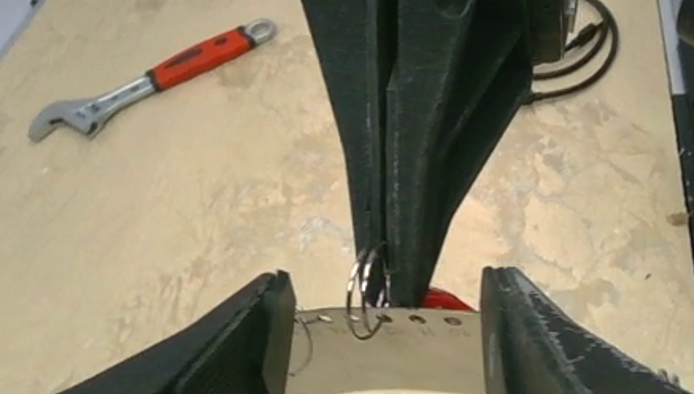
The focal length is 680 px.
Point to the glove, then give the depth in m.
I can't answer that: there isn't a glove in the photo.
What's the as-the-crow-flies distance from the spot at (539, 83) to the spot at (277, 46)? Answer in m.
0.272 meters
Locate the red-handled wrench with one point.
(159, 75)
